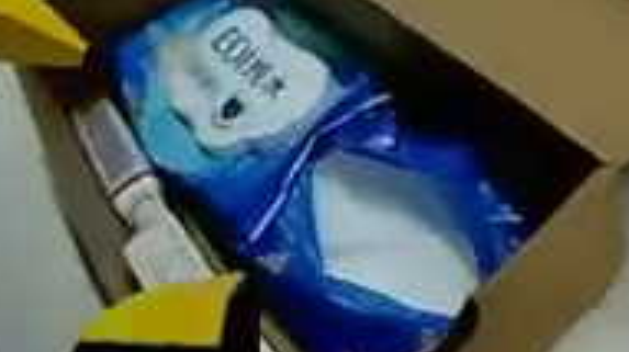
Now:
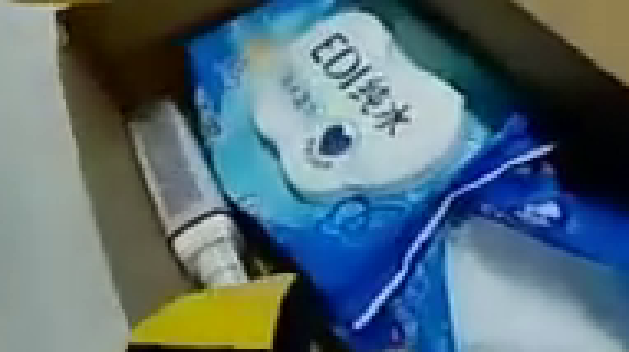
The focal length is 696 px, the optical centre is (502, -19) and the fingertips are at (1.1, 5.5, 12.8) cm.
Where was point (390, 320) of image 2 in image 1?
[275, 233]
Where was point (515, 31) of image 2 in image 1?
[362, 13]
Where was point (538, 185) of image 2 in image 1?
[381, 124]
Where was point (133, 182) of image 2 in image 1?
[79, 160]
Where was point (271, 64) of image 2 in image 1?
[182, 56]
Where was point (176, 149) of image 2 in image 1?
[111, 131]
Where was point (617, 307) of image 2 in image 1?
[435, 207]
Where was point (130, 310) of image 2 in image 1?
[86, 258]
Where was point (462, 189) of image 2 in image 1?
[323, 129]
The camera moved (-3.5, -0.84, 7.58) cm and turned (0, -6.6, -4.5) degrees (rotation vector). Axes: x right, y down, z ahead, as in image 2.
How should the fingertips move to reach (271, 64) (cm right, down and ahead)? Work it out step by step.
Match in image 1: (182, 56)
Lens distortion: significant, but it mostly cancels in the depth
Corrected for the turn = (182, 56) rotated by (0, 6.6, 4.5) degrees = (270, 32)
Parallax in y = 32 − 64 = -32 px
Pixels from centre = 32 − (-19) = 51 px
Depth = (focal length × move down − pixels from centre × move ahead) ÷ parallax = (696 × (-0.84) − 51 × 7.58) ÷ (-32) = (-584.64 − 386.58) ÷ (-32) = -971.22 ÷ (-32) = 30.4 cm
Right of the camera ≈ -10.6 cm
Down from the camera ≈ 3.8 cm
From the fingertips = (right, down, depth) − fingertips = (-10.6, 3.8, 30.4) − (1.1, 5.5, 12.8) = (-11.7, -1.7, 17.6) cm
Between the fingers? no
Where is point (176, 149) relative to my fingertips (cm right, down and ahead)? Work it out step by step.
Match in image 1: (111, 131)
Lens distortion: significant, but it mostly cancels in the depth
Corrected for the turn = (111, 131) rotated by (0, 6.6, 4.5) degrees = (201, 96)
Parallax in y = 96 − 149 = -53 px
Pixels from centre = 96 − (-19) = 115 px
Depth = (focal length × move down − pixels from centre × move ahead) ÷ parallax = (696 × (-0.84) − 115 × 7.58) ÷ (-53) = (-584.64 − 871.7) ÷ (-53) = -1456.34 ÷ (-53) = 27.5 cm
Right of the camera ≈ -14.3 cm
Down from the camera ≈ 7.4 cm
From the fingertips = (right, down, depth) − fingertips = (-14.3, 7.4, 27.5) − (1.1, 5.5, 12.8) = (-15.4, 1.9, 14.7) cm
Between the fingers? no
